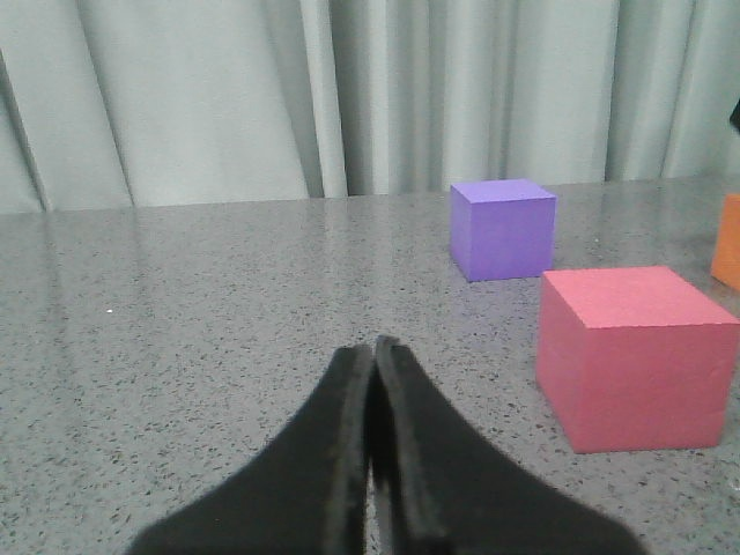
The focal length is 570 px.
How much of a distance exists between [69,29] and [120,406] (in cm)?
45.1

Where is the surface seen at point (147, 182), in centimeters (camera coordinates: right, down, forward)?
(-25.2, -7.9, 64.4)

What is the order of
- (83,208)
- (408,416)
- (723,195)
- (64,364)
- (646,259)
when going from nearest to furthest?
1. (408,416)
2. (64,364)
3. (646,259)
4. (723,195)
5. (83,208)

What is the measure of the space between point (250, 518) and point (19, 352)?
0.345 meters

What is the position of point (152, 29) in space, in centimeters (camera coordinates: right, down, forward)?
(-22.5, -22.8, 58.7)

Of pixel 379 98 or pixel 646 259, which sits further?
pixel 379 98

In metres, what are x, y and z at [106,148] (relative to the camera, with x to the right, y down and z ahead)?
(-0.287, -0.112, 0.620)

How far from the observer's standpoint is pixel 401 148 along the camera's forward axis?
66.6 centimetres

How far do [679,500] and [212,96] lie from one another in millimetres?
556

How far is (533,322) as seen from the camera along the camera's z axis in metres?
0.349

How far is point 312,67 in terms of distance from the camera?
2.005 ft

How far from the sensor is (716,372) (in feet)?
0.739

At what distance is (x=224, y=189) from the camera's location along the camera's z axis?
650mm

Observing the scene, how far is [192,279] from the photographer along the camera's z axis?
1.442ft

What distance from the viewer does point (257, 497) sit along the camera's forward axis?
0.064 metres

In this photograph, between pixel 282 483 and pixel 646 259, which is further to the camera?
pixel 646 259

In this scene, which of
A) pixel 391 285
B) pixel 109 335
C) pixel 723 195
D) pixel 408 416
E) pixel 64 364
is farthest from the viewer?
pixel 723 195

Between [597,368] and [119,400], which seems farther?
[119,400]

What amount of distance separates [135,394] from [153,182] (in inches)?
15.87

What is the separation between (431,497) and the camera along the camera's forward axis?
6.4 cm

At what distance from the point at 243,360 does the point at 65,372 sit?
0.097 metres

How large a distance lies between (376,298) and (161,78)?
37.9cm

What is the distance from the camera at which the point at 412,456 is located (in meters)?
0.075
